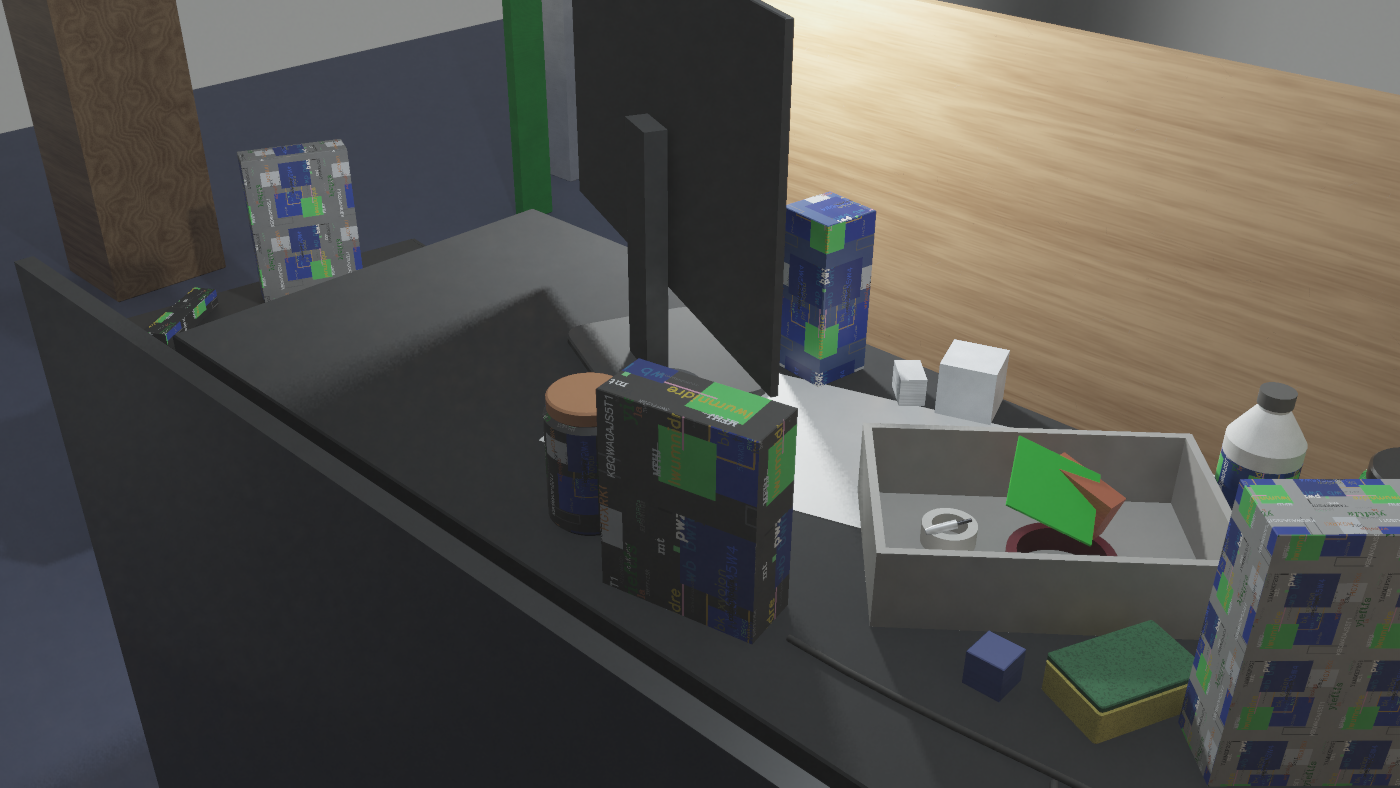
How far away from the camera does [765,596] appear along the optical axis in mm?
1055

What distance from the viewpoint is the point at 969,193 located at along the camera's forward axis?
1.769 metres

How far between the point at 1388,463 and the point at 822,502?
1.560 feet

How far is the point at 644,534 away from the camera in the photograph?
3.517 feet

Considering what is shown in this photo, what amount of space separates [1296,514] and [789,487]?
1.204ft

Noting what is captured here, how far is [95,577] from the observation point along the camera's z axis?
2546mm

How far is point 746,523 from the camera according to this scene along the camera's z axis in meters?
1.005

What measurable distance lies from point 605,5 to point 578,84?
158mm

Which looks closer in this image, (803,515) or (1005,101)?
(803,515)

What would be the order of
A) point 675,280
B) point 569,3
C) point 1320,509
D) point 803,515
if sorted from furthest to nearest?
point 569,3, point 675,280, point 803,515, point 1320,509

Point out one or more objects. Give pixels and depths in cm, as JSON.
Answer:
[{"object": "plug", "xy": [945, 526], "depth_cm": 114.9}, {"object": "block", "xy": [993, 666], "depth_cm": 99.3}]

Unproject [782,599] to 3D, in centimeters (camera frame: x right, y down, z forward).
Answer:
(6.8, 17.0, 108.9)

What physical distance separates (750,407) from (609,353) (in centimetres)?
48.3

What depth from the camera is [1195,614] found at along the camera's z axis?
1.055 meters

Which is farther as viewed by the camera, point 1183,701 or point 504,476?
point 504,476

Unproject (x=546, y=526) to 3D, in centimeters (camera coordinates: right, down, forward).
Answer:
(-14.0, 12.1, 119.8)

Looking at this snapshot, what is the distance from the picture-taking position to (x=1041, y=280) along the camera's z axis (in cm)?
174.0

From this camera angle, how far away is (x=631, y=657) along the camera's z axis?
0.845m
